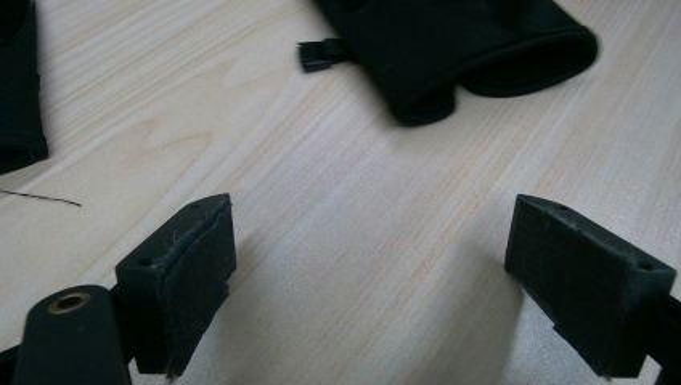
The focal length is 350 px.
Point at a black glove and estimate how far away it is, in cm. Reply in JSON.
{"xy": [505, 47], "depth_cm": 11.6}
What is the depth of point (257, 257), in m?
0.106
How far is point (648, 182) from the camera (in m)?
0.118
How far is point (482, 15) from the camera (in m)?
0.124
